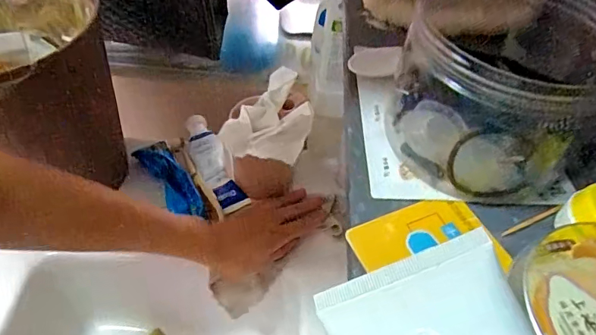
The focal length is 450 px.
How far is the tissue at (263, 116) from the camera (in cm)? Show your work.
Edges: (284, 66), (284, 162)
Actual span ≈ 11.2 cm
Span in pixels = 162 - 66 = 96 px
Depth = focal length × actual span / span in pixels = 450 × 11.2 / 96 = 52.5 cm
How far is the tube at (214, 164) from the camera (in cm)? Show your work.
Edges: (188, 117), (236, 211)
Actual span ≈ 14.4 cm
Span in pixels = √((236 - 188)² + (211 - 117)²) = 106 px
Depth = focal length × actual span / span in pixels = 450 × 14.4 / 106 = 61.1 cm
